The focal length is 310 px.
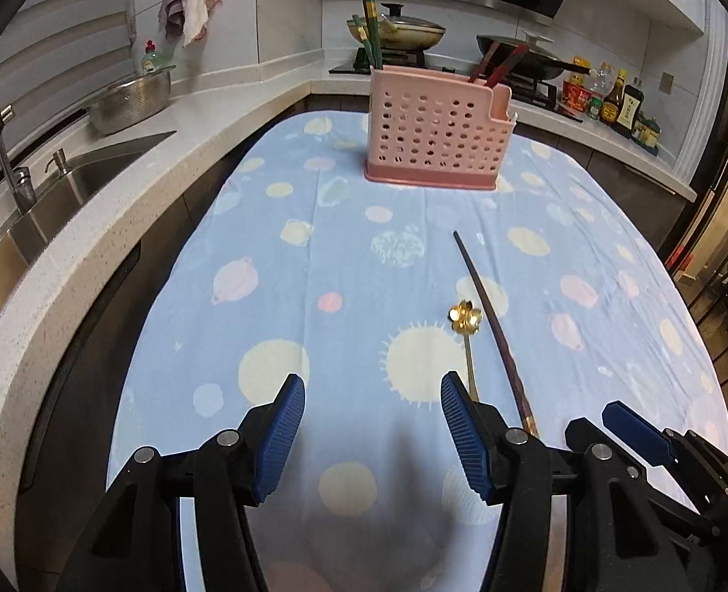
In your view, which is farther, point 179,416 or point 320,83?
point 320,83

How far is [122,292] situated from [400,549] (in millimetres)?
327

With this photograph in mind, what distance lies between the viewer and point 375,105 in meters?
0.29

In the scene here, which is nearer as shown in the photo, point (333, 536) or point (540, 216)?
point (333, 536)

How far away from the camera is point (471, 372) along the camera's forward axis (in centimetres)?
20.5

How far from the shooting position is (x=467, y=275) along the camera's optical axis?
266 millimetres

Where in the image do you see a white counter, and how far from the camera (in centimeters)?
[123,199], 24.1 centimeters

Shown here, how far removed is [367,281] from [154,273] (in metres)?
0.25

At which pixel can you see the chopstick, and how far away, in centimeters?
[492, 318], 23.4 centimeters

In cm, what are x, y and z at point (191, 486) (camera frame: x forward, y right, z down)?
(6.2, -4.8, 5.3)

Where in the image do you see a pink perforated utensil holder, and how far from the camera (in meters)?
(435,130), 0.315 meters

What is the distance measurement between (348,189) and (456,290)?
18.3 cm

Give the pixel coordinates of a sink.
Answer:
[48, 194]

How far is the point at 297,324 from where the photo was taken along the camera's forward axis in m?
0.23

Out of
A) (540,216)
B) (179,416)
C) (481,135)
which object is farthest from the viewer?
(540,216)

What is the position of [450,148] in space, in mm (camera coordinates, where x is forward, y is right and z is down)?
(329, 104, -179)

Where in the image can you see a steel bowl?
(129, 98)

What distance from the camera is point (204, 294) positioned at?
238 millimetres

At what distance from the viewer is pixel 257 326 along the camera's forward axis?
22.2 centimetres

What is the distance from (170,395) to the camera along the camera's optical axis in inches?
7.08

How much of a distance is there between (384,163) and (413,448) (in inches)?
12.40

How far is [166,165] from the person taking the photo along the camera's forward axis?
0.29 m
